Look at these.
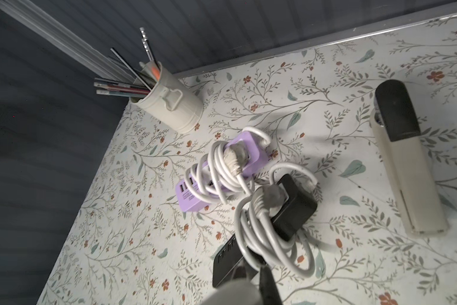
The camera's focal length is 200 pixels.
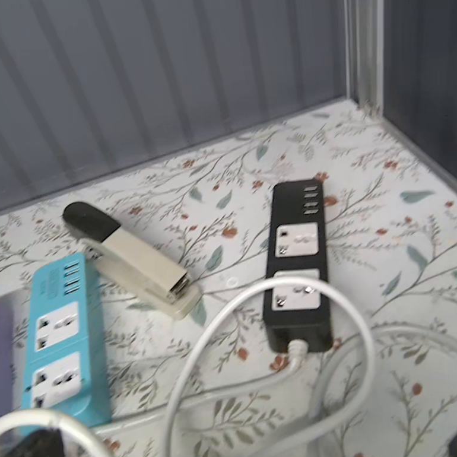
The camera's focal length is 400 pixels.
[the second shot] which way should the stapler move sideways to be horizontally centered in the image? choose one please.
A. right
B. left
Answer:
A.
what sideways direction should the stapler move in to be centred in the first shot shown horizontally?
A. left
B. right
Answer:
A.
